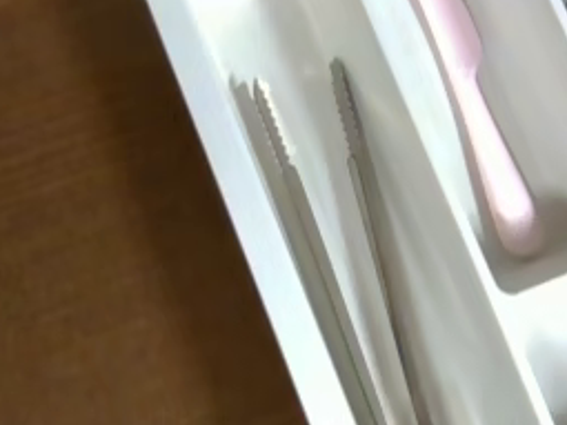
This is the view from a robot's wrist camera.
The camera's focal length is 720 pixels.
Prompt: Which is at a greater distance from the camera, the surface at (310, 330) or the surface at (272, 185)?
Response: the surface at (272, 185)

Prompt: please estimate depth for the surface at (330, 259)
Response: 35.6 cm

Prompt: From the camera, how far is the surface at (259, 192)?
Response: 31.2 cm

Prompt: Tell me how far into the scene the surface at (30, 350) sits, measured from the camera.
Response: 33.8 cm

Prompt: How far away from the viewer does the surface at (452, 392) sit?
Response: 34.8 cm

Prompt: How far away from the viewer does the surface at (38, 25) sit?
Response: 36.9 cm

